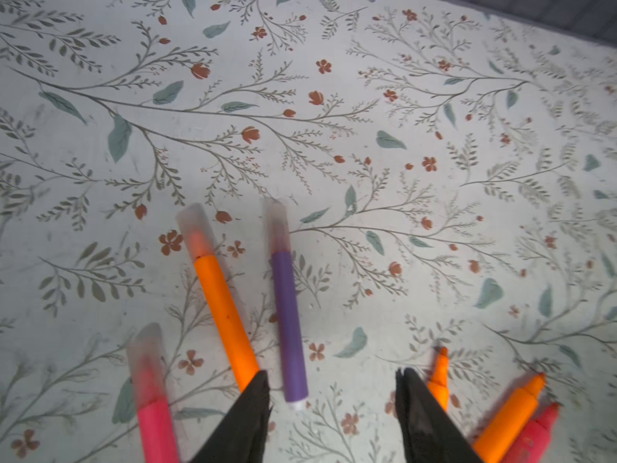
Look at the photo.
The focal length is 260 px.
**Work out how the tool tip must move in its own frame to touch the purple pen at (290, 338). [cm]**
left 2.8 cm, down 5.3 cm and forward 7.0 cm

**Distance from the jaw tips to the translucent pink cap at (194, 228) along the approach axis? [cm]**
~11.2 cm

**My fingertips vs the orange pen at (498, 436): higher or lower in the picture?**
higher

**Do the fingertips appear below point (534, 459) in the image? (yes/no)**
no

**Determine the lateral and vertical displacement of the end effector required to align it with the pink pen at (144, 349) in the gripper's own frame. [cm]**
left 11.6 cm and down 4.6 cm

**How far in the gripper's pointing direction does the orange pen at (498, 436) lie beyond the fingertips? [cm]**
~4.5 cm

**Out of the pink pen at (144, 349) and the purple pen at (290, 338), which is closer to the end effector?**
the purple pen

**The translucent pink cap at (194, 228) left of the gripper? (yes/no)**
yes

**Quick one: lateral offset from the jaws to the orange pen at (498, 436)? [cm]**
right 12.0 cm

